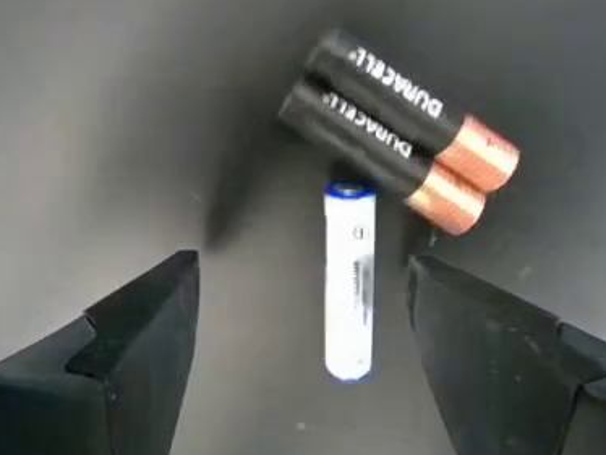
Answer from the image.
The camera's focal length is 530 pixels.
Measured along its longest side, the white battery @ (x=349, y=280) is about four centimetres.
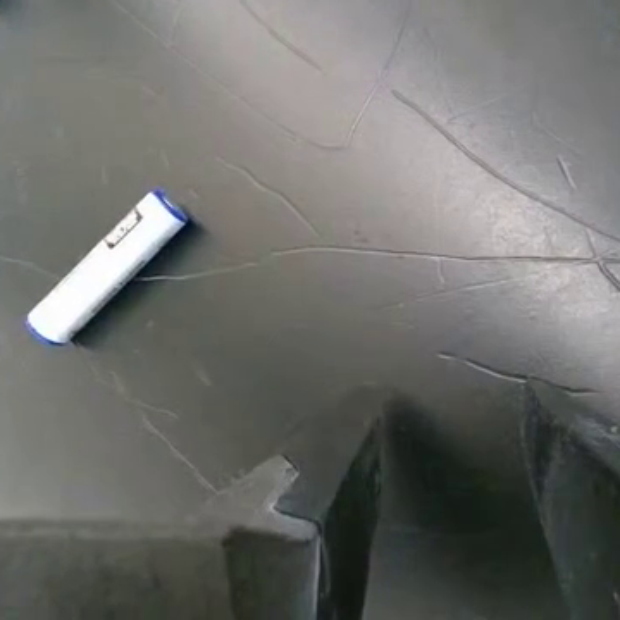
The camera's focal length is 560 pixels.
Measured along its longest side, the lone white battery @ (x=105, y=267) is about four centimetres.
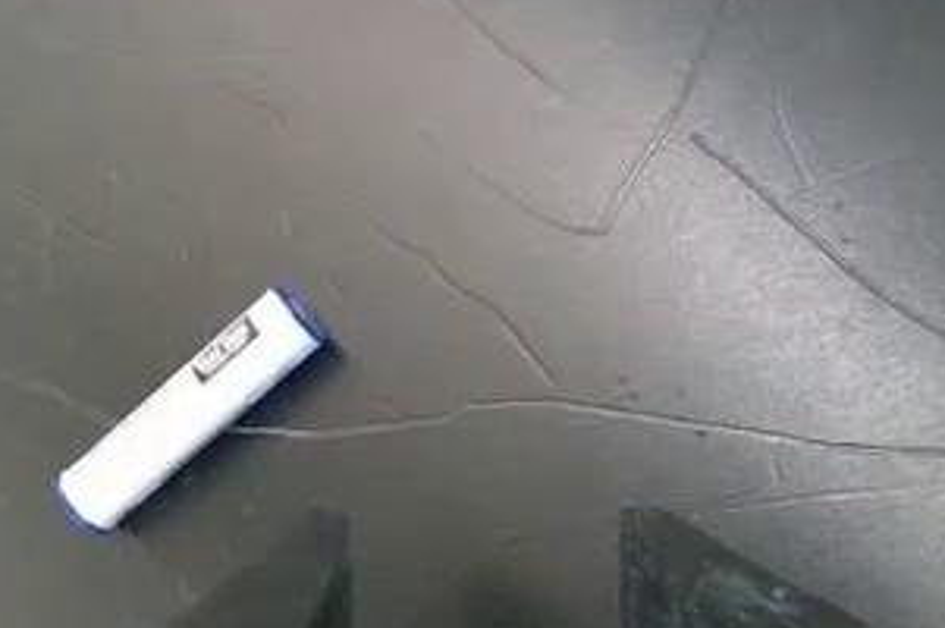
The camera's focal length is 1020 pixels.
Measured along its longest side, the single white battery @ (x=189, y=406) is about four centimetres.
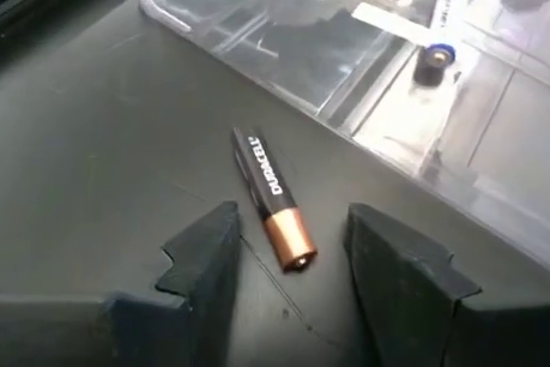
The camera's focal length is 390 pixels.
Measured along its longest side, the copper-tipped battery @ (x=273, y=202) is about five centimetres.
